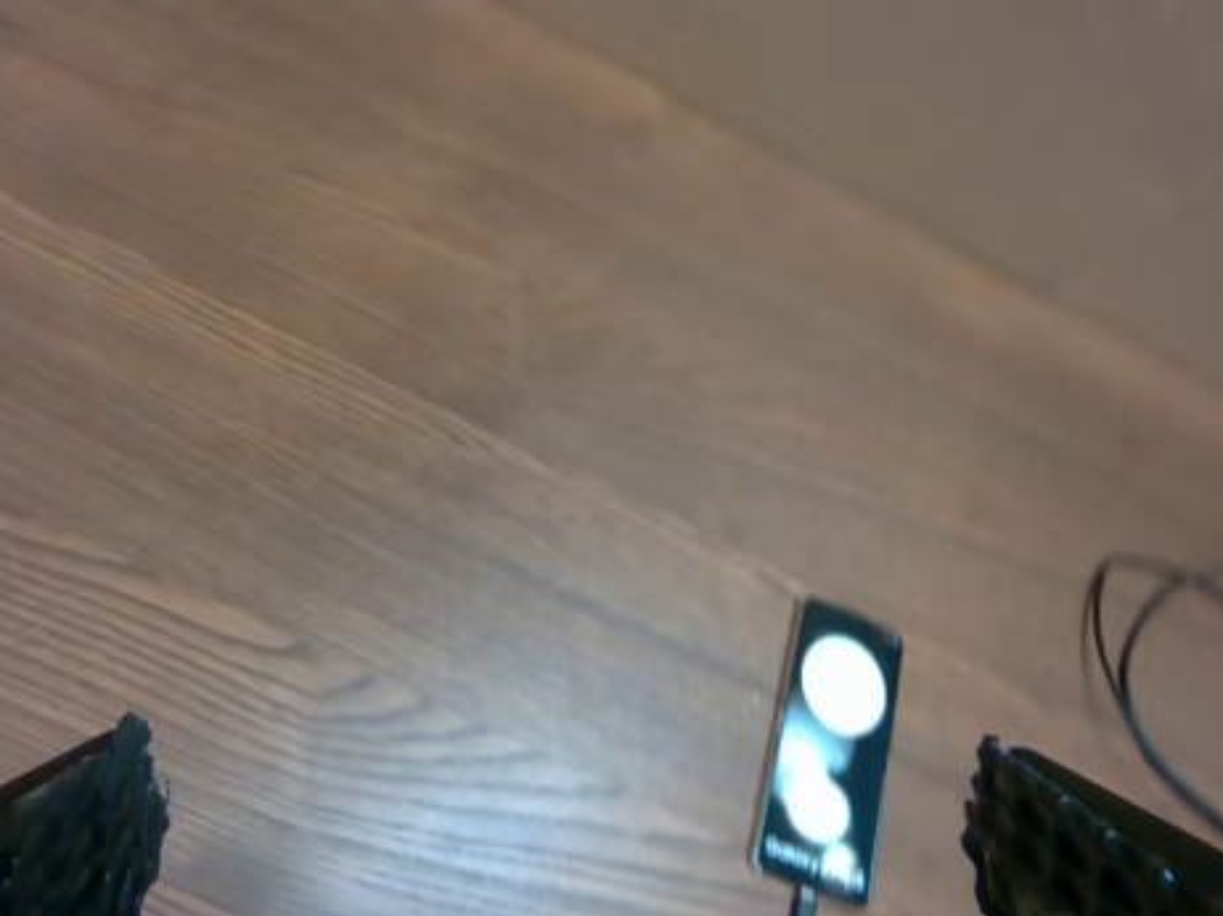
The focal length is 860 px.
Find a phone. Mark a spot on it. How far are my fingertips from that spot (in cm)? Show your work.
Where the fingertips would meet: at (565, 782), depth ≈ 9.5 cm
Phone: at (832, 724), depth ≈ 49.8 cm
Forward = object depth - fingertip depth = 49.8 - 9.5 = 40.3 cm
Right of the fingertips ≈ 15.0 cm
Down from the fingertips ≈ 10.9 cm
Total distance = sqrt(forward^2 + right^2 + down^2) = sqrt(40.3^2 + 15.0^2 + 10.9^2) = 44.4 cm
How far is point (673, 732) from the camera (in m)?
0.474
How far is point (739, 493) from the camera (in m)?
0.555
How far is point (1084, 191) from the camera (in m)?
0.665
